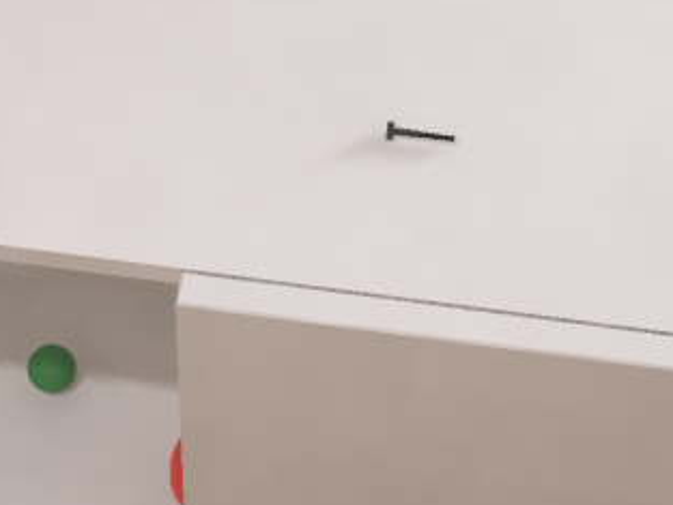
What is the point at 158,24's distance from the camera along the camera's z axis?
619 millimetres

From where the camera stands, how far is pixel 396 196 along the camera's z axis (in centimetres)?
57.7

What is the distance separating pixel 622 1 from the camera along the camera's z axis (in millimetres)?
641

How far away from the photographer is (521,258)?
564 mm

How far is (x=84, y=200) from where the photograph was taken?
567 millimetres

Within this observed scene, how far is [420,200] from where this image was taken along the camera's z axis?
57.6 cm
